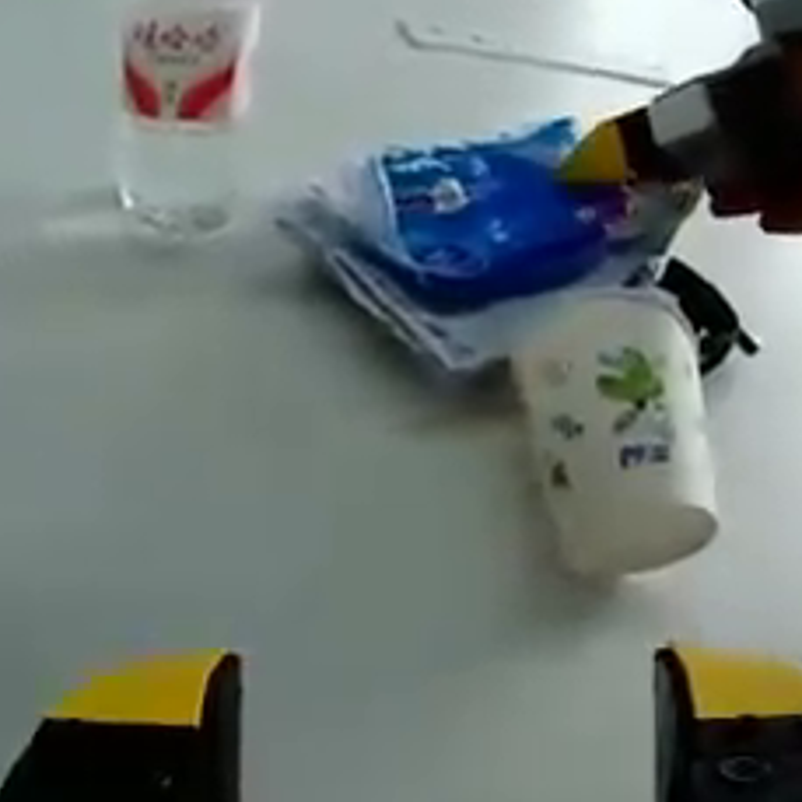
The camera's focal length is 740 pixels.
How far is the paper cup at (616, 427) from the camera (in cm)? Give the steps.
Actual span ≈ 9.1 cm
Opposite edges: (595, 296), (640, 569)
Span in the image = √((640 - 595)² + (569 - 296)²) = 277 px
Depth = focal length · actual span / span in the image = 740 · 9.1 / 277 = 24.3 cm
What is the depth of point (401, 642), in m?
0.20
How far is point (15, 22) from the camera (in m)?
0.44
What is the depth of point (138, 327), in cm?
26.5
